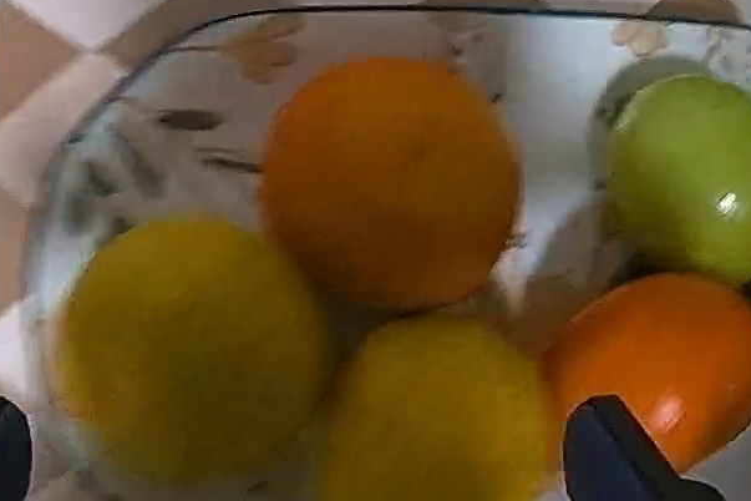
The green apple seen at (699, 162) would vanish from the frame earliest under a pan in which direction, left or right?
left
Suppose a detector swapped the horizontal pixel positions of the yellow lemon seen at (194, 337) and the green apple, with x growing rightward. Would the x-value it gives the yellow lemon be too large or too small?
too large
With 12 o'clock as straight ahead, which is closer to the direction of the yellow lemon for a viewer at the camera looking where it looks: 3 o'clock or 9 o'clock?
9 o'clock
